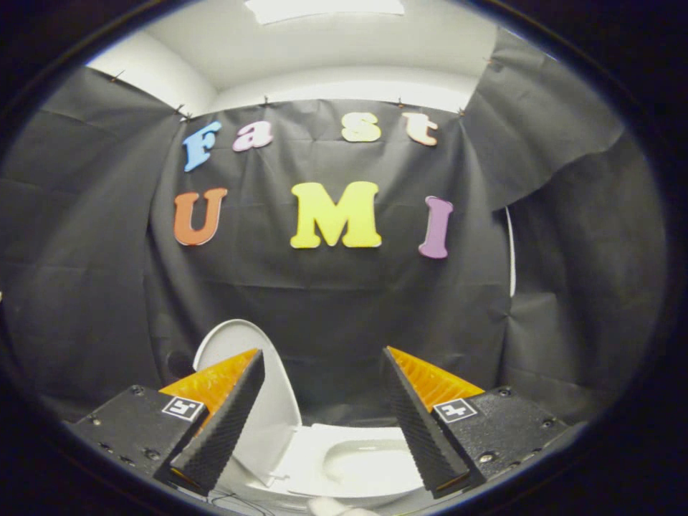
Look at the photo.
point (405,314) camera depth ... 1003mm
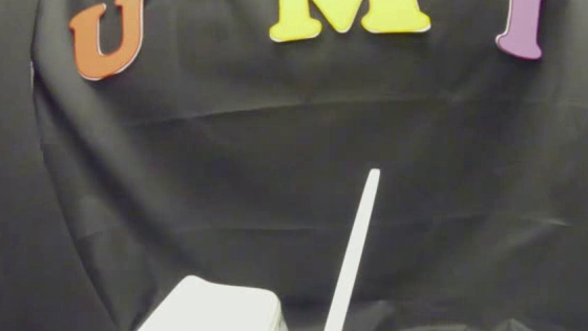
point (389,79) camera depth ... 827mm
